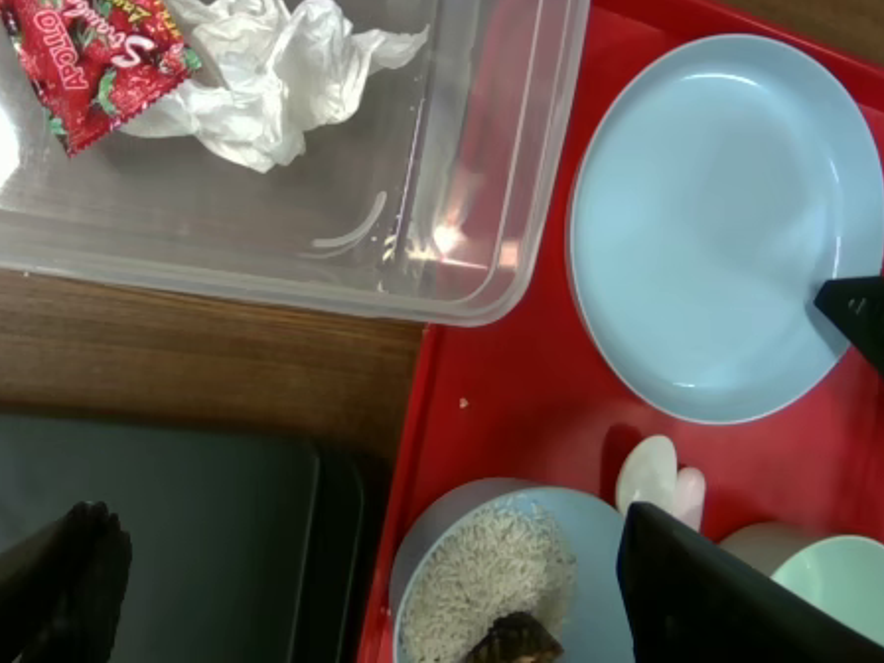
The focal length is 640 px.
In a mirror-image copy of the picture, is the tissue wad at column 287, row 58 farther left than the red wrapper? yes
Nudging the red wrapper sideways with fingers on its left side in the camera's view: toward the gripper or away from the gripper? toward the gripper
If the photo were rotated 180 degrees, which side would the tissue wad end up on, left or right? right
